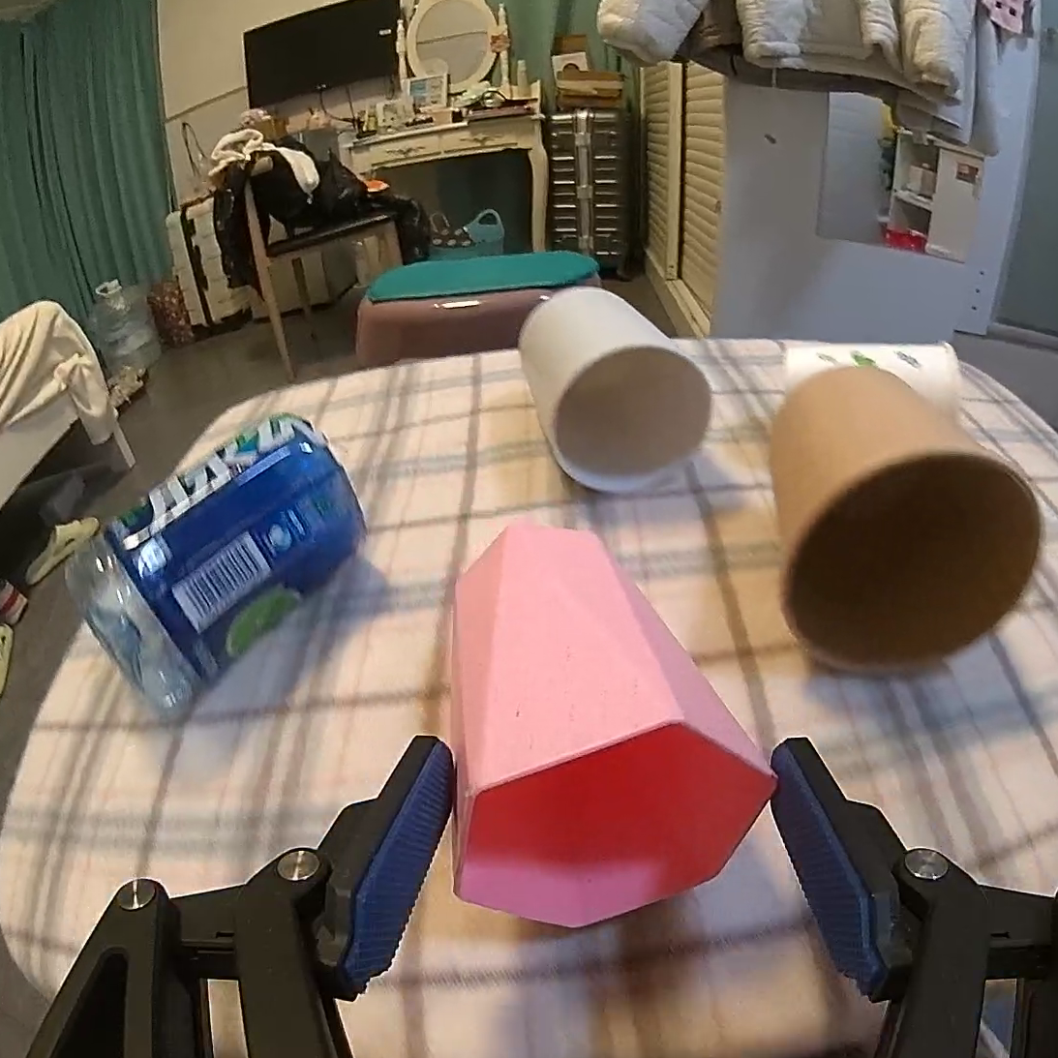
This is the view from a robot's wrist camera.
**The plain white cup at pixel x=623, y=410 less wide than 100 mm?**
yep

**How far away does the blue-labelled bottle at pixel x=231, y=541 sit from the point where this was shot (mm)? Reply in plain English.**
The estimated depth of the blue-labelled bottle at pixel x=231, y=541 from the camera is 170 mm.

**Is the teal cushion at pixel x=436, y=279 farther from the camera than the plain white cup at pixel x=623, y=410, or is it the other way around? Reply in plain English.**
Checking the teal cushion at pixel x=436, y=279 against the plain white cup at pixel x=623, y=410, the farther from the camera turns out to be the teal cushion.

